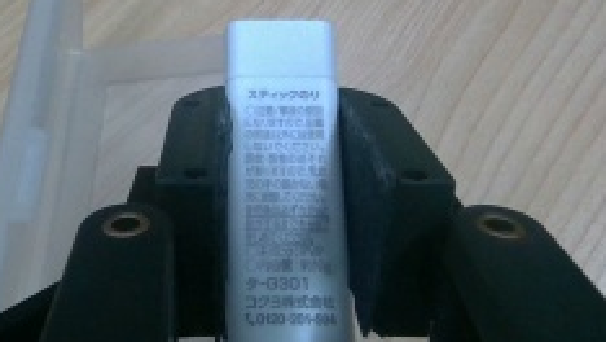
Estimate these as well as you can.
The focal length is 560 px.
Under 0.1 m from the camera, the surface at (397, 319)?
yes
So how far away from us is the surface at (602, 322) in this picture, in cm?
6.3 cm
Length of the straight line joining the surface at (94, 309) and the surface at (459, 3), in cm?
19.9 cm
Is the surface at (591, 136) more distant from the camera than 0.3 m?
no
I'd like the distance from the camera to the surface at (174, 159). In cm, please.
8.0 cm
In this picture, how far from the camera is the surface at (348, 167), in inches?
3.7 in
